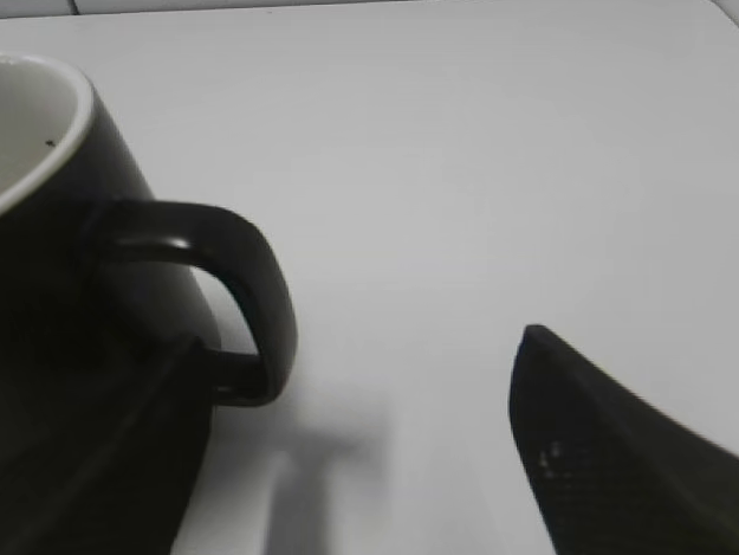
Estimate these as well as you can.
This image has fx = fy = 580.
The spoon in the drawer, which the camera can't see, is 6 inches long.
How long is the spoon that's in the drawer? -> The spoon in the drawer is 6 inches long.
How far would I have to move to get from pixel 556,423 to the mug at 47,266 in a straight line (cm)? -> Roughly 9.0 centimetres.
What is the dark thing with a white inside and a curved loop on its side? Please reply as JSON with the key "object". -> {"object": "mug"}
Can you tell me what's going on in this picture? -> A black mug with a white interior stands at the left on a plain, pale surface, with its handle pointing to the right. Dark, blurry gripper fingers reach in from the bottom of the view. The rest of the surface looks empty.
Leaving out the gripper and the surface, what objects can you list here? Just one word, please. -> Mug
